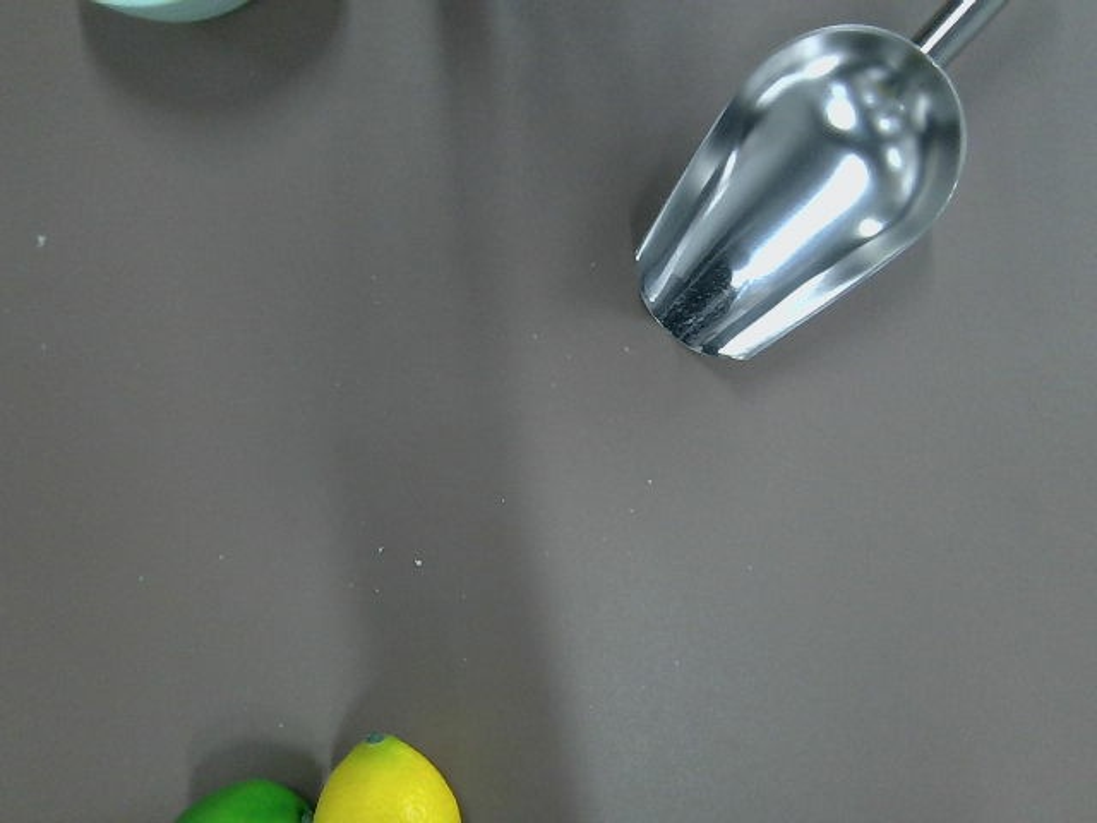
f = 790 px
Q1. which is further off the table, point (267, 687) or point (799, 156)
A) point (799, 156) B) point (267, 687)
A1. A

